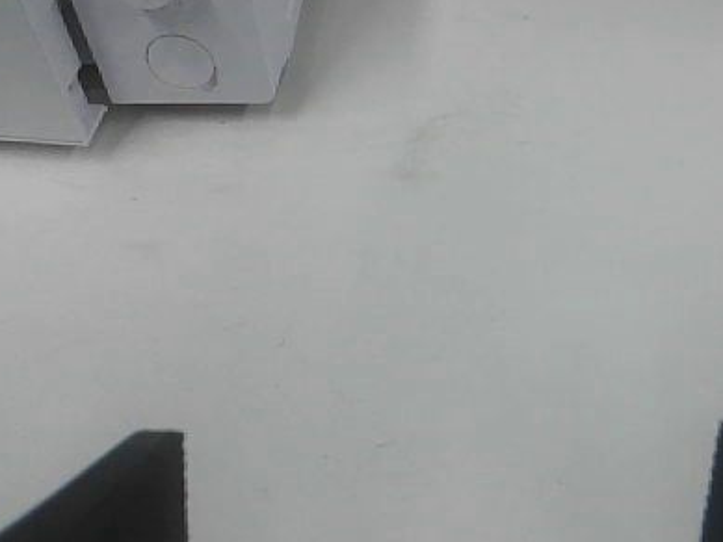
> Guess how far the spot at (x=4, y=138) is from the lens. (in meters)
Roughly 0.552 m from the viewpoint.
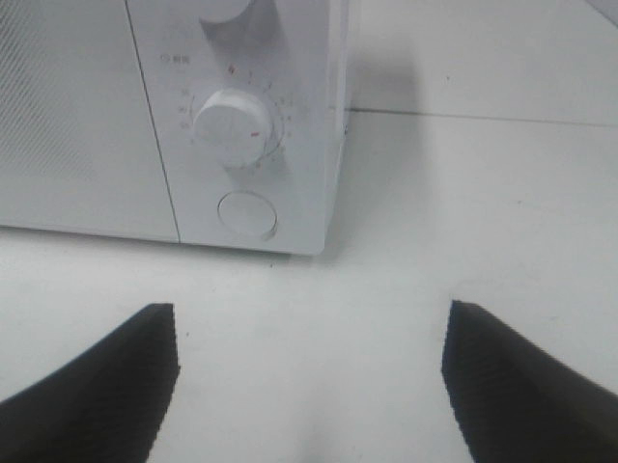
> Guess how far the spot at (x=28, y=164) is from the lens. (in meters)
Roughly 0.290 m from the viewpoint.
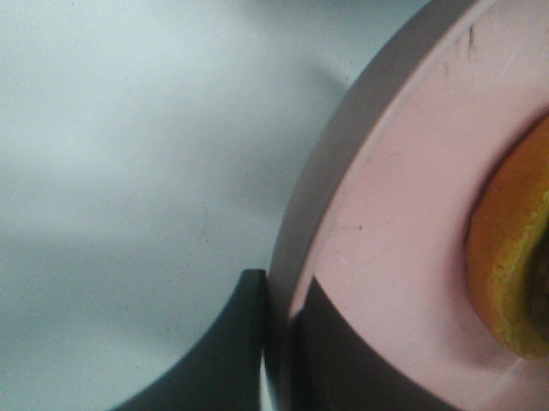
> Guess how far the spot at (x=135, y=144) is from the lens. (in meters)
Roughly 0.224 m from the viewpoint.
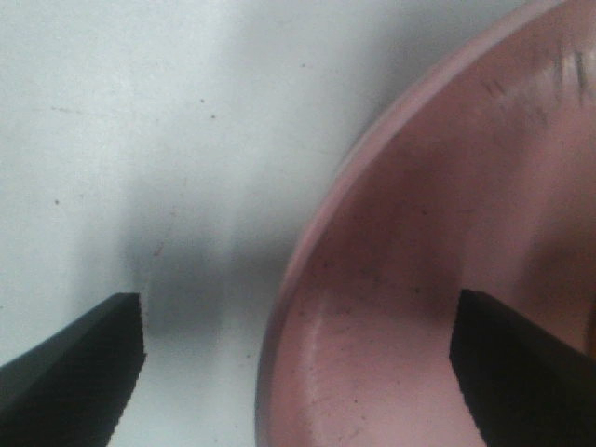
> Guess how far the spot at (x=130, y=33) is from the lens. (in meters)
Roughly 0.113 m from the viewpoint.
